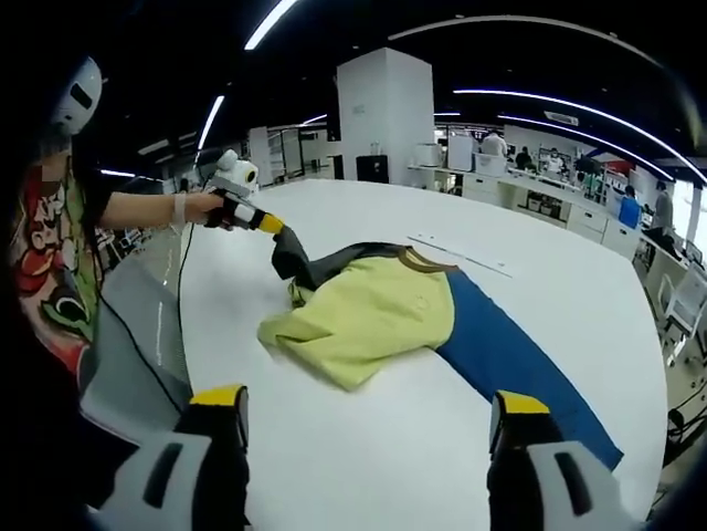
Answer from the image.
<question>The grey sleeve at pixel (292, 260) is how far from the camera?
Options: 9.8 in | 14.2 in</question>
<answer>14.2 in</answer>
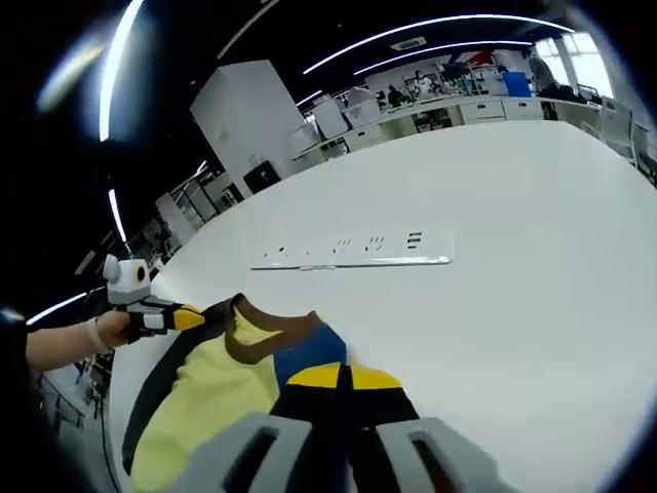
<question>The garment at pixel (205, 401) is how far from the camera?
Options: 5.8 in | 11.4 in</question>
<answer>5.8 in</answer>
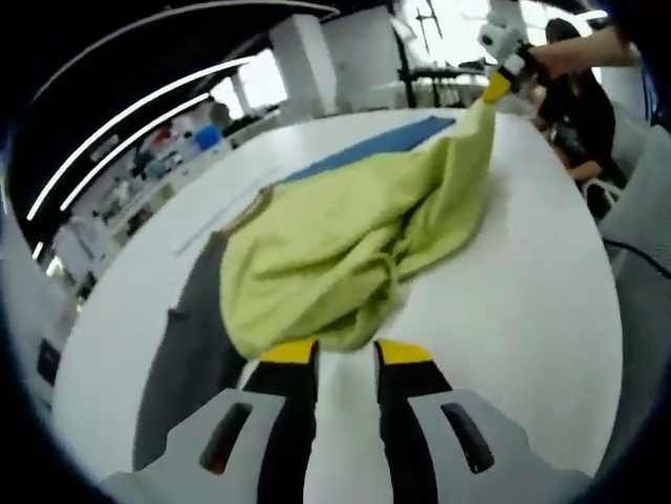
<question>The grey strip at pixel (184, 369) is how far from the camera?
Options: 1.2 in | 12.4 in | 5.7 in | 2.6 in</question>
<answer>5.7 in</answer>
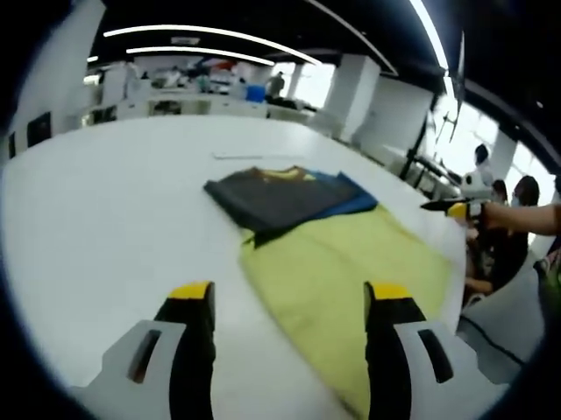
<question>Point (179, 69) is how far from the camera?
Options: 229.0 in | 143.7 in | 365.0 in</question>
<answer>143.7 in</answer>
